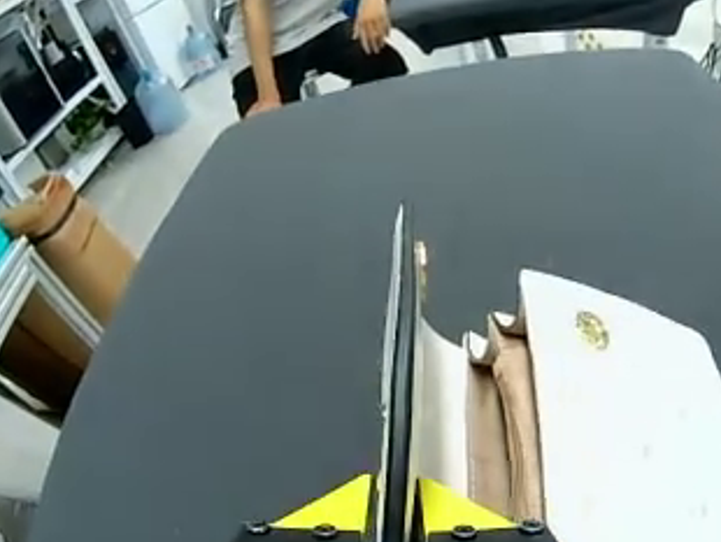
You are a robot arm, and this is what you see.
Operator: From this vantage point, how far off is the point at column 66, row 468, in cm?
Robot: about 34.8 centimetres
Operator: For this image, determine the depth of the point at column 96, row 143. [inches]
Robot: about 131.9 inches
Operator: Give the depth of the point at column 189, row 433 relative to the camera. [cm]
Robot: about 33.6 centimetres
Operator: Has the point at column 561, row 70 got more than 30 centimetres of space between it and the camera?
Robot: yes
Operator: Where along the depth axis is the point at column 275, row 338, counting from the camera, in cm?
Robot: about 37.7 centimetres
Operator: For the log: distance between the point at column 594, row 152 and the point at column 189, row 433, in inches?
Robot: about 16.8 inches
